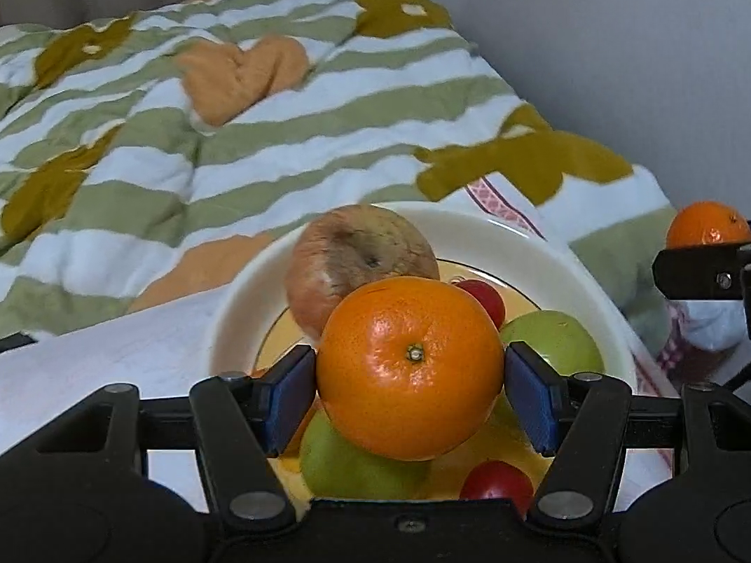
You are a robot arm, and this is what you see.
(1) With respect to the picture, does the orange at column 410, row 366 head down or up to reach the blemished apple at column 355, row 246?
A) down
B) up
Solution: B
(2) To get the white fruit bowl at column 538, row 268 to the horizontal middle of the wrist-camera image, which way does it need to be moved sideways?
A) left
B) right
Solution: A
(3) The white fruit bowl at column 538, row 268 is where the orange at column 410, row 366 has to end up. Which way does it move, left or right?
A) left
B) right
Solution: B
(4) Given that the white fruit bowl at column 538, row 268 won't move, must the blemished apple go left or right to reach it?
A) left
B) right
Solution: B
